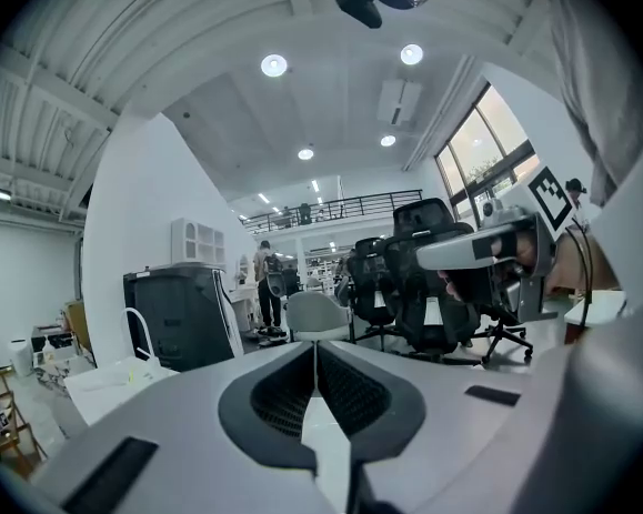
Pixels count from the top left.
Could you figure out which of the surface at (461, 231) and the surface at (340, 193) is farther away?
surface at (340, 193)
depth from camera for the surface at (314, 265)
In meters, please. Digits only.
6.82
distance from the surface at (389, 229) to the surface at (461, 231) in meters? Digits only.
5.93
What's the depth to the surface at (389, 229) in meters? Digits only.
6.23
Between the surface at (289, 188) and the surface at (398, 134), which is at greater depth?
surface at (289, 188)
